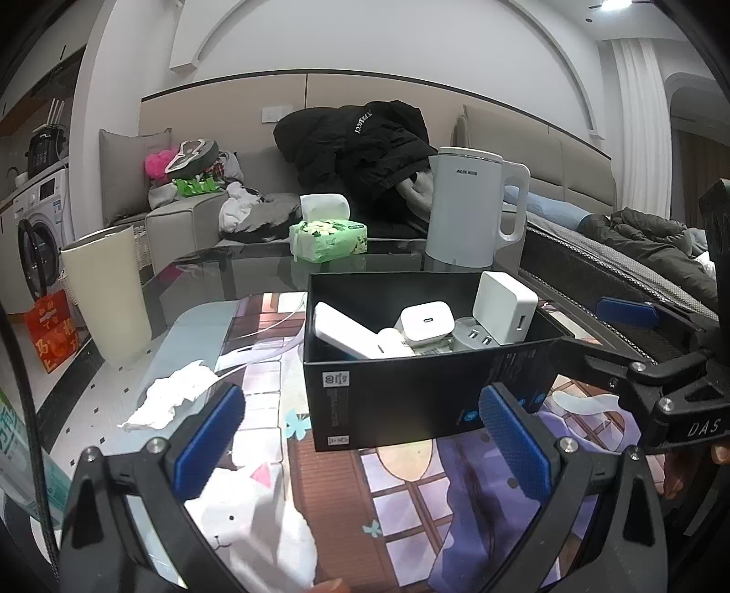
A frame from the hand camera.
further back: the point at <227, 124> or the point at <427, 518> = point at <227, 124>
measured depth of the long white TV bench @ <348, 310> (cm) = No long white TV bench in this image
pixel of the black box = <424, 388>
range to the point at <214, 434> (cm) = 7.8
